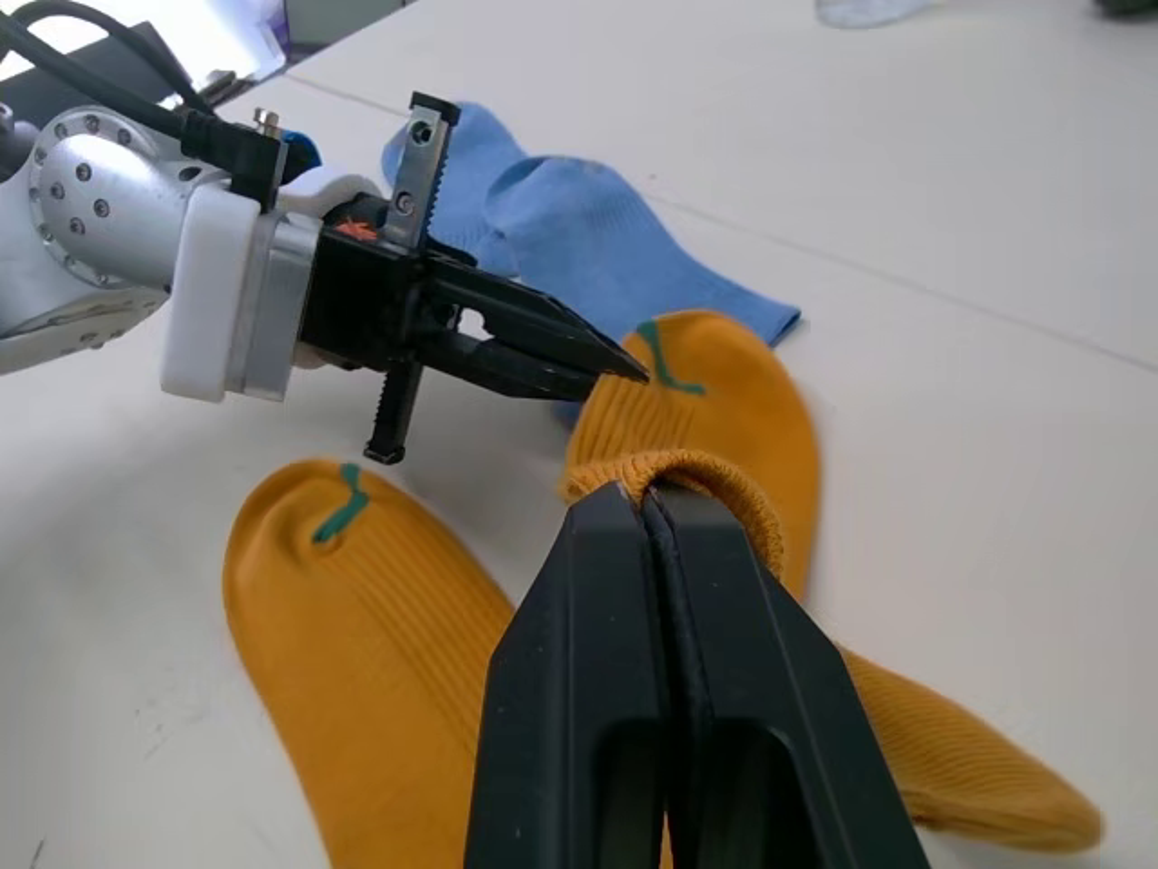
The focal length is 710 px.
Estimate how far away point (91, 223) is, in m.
0.219
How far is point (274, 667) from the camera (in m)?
0.221
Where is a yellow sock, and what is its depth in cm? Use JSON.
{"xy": [368, 623], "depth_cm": 21.8}
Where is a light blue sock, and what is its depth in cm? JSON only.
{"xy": [484, 149], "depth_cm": 42.3}
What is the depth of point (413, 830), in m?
0.176
